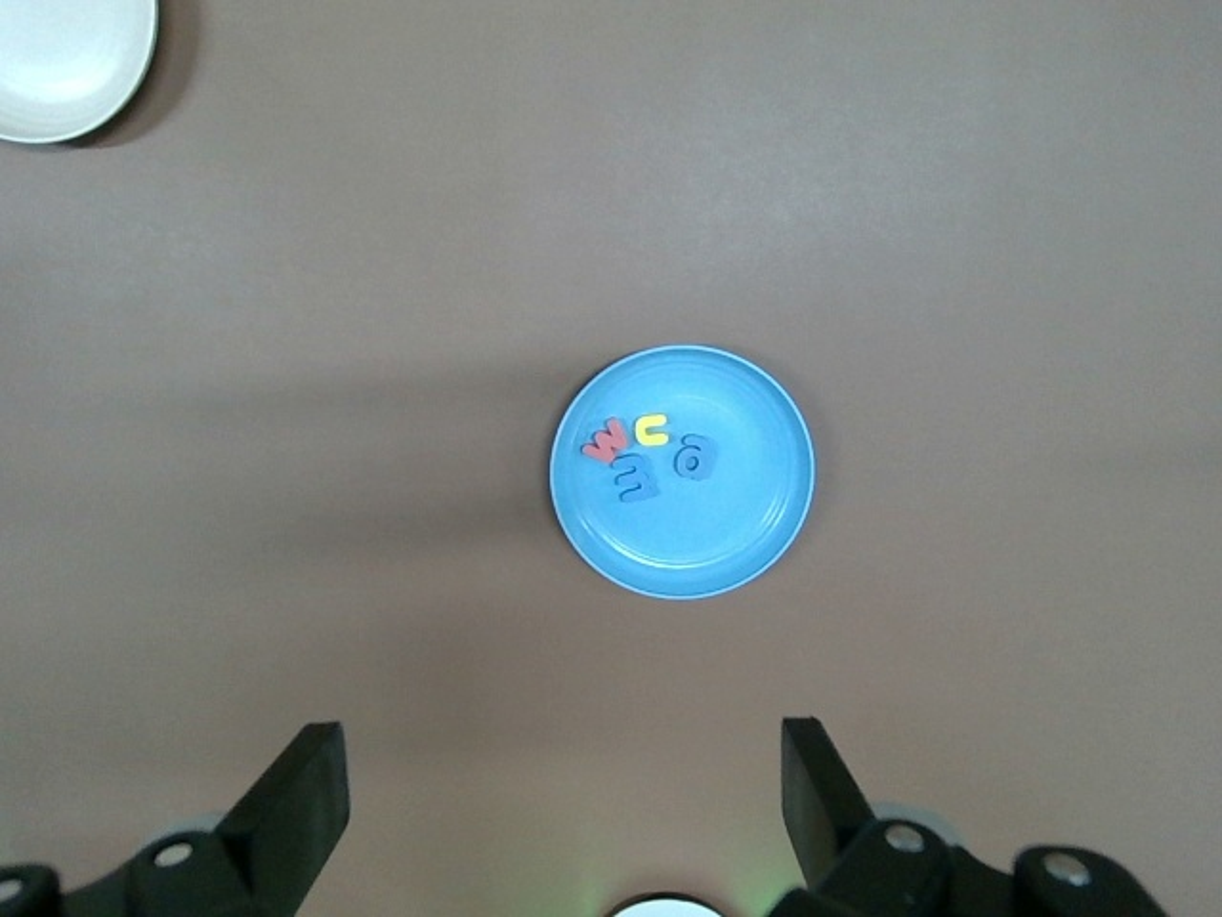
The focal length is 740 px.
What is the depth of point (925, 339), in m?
0.55
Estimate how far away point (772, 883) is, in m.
0.67
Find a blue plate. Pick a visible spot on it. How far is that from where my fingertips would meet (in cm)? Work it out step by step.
Where the fingertips would meet: pixel (566, 730), depth ≈ 16.4 cm
Blue plate: pixel (680, 453), depth ≈ 56.7 cm
Ahead = object depth - fingertip depth = 56.7 - 16.4 = 40.3 cm
Right of the fingertips ≈ 6.1 cm
Down from the fingertips ≈ -6.6 cm
Total distance = √(ahead² + right² + down²) = √(40.3² + 6.1² + (-6.6)²) = 41.3 cm
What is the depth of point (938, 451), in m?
0.57
